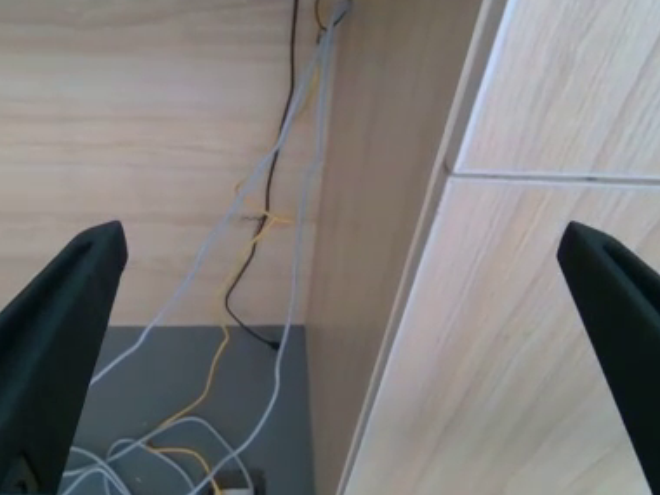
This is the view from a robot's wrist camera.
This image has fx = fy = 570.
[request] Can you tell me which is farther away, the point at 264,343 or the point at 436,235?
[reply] Probably the point at 264,343.
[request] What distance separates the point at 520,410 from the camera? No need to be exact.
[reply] Around 575 mm.
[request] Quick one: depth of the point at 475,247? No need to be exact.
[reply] The depth is 406 mm.
